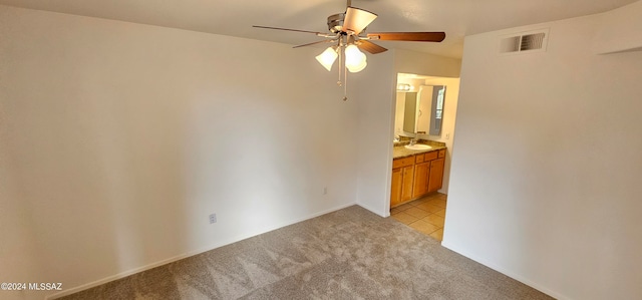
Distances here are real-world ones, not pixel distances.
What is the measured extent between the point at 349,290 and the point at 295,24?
244 centimetres

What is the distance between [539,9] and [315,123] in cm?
246

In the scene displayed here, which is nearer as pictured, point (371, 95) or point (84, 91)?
point (84, 91)

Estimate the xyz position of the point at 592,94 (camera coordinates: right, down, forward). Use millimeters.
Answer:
(2072, -421, 2004)

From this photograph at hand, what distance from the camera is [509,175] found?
253 centimetres

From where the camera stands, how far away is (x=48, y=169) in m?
2.12

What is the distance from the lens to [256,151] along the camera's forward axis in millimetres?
3148

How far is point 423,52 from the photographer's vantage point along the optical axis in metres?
3.63

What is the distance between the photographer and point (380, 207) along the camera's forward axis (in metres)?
3.94

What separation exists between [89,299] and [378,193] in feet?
11.1

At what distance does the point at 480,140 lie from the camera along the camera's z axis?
2709 millimetres

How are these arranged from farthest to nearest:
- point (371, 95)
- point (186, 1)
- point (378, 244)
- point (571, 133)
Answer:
point (371, 95) → point (378, 244) → point (571, 133) → point (186, 1)

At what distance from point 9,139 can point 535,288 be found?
4.54m

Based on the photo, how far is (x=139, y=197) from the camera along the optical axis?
253 cm

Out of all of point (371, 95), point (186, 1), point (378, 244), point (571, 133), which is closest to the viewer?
point (186, 1)

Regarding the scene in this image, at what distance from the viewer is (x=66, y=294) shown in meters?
2.32

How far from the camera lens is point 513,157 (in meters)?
2.48

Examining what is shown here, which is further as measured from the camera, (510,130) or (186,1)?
(510,130)

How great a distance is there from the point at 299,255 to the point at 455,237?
181cm

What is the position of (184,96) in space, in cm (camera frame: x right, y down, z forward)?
(-136, -53, 260)

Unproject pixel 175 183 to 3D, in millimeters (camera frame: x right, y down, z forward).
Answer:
(-1494, 339, 2686)

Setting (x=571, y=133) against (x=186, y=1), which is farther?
(x=571, y=133)

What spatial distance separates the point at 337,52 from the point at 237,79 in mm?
1477
